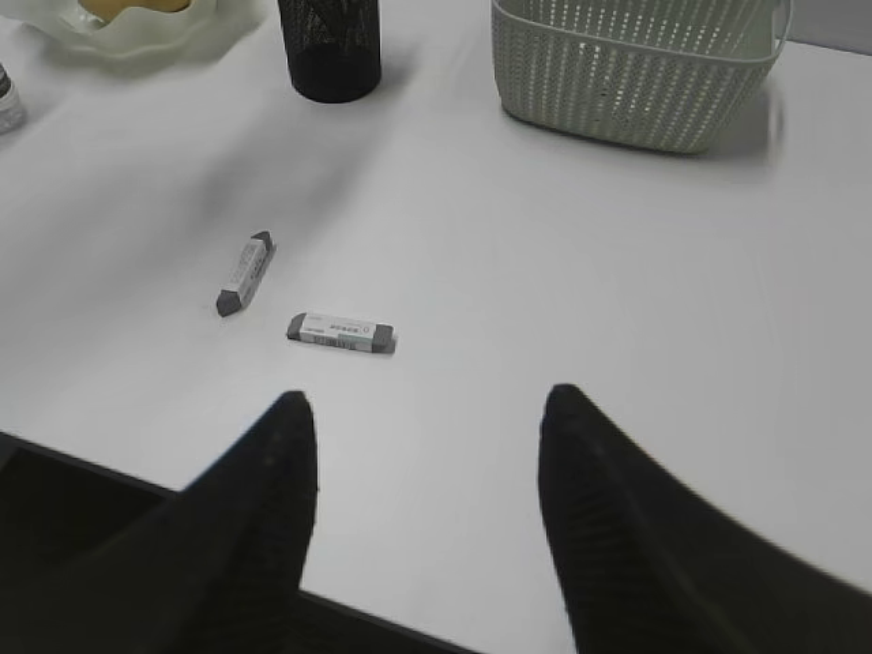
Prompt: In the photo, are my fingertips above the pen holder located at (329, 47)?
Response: nope

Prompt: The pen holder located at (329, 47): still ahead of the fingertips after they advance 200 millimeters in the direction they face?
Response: yep

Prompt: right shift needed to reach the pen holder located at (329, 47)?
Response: nope

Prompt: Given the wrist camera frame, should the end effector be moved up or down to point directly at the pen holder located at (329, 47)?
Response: up

